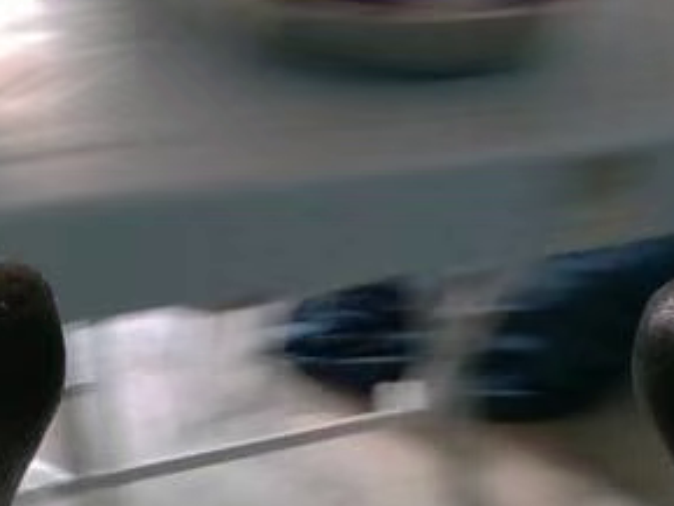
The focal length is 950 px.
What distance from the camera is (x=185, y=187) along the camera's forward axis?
304mm

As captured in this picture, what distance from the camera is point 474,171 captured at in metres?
0.311

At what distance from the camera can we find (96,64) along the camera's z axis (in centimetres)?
41.1

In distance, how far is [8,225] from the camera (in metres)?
0.285

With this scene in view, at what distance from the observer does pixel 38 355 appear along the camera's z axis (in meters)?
0.098

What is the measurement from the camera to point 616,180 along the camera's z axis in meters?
0.326

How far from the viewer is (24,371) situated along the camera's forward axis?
9.3cm

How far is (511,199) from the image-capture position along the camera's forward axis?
0.315 metres

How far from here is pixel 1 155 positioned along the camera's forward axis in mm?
329
